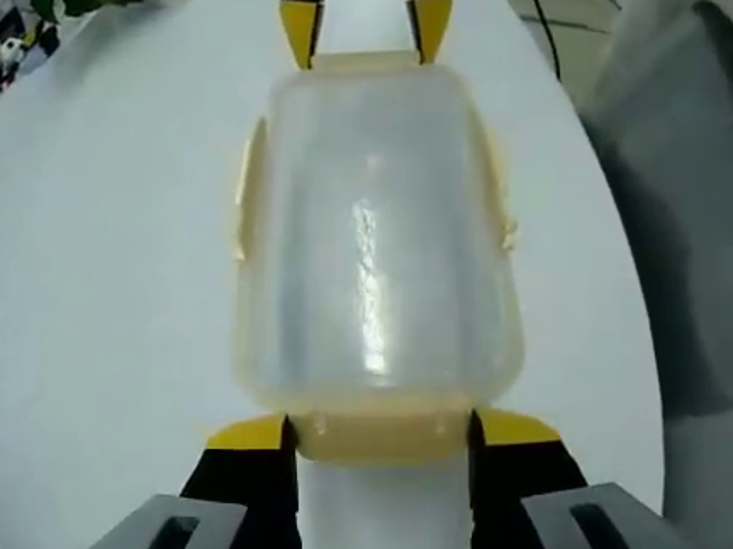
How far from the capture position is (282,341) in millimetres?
179

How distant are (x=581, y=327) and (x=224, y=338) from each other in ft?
0.740

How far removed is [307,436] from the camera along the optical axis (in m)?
0.114

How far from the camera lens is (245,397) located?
0.652 ft

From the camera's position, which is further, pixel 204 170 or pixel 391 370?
pixel 204 170

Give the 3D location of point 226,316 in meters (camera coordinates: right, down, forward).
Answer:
(-0.089, 0.027, 0.217)

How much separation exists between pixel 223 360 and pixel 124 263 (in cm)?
11.9

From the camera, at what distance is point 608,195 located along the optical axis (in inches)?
9.06

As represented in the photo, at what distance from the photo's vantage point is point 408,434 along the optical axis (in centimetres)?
11.3

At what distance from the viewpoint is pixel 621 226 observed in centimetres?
22.1

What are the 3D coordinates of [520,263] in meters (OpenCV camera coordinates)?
(0.099, -0.006, 0.217)

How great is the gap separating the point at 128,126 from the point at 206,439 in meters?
0.308

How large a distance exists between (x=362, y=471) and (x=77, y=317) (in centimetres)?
24.5

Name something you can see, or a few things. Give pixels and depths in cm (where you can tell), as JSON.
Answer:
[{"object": "white table", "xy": [82, 348], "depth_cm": 21.2}, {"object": "yellow end latch", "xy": [379, 438], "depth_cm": 11.4}, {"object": "clear plastic container", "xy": [374, 246]}]

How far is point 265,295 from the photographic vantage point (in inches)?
7.37

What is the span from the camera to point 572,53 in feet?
4.563

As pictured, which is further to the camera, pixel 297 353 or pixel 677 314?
pixel 677 314

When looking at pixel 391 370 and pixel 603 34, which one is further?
pixel 603 34
